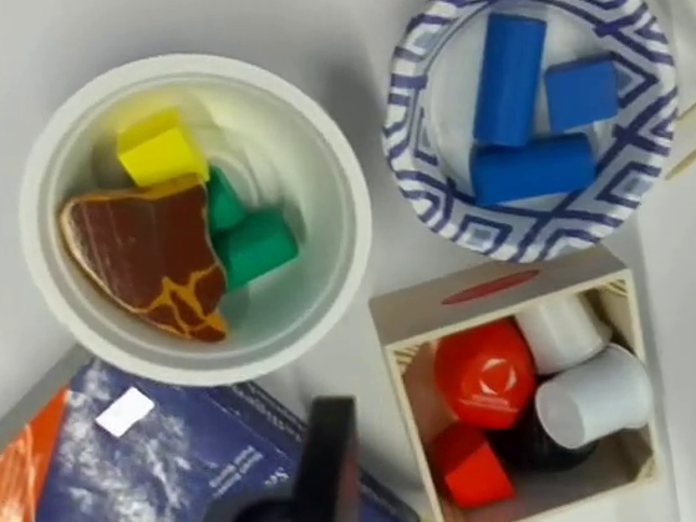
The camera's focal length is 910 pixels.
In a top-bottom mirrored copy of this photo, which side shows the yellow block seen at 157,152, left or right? Left
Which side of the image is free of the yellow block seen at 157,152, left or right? Right
